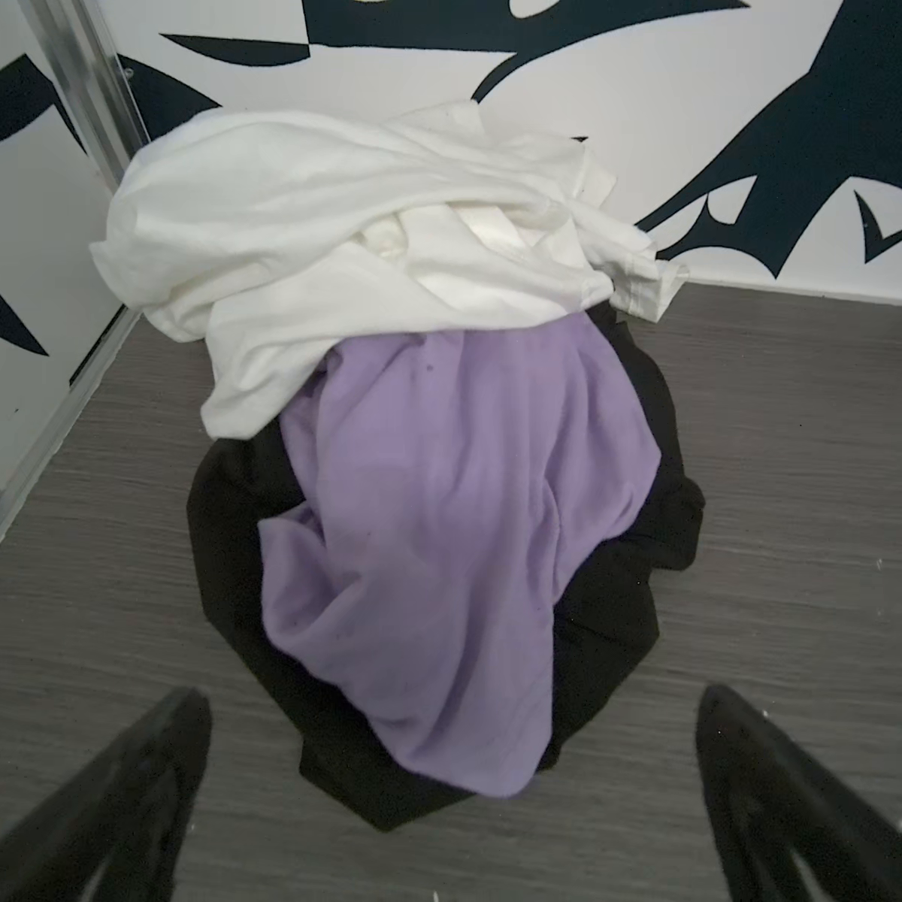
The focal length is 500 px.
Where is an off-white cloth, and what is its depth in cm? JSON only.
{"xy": [331, 234], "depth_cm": 21.9}
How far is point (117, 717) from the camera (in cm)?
22.4
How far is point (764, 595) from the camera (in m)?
0.26
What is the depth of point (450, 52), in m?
0.34
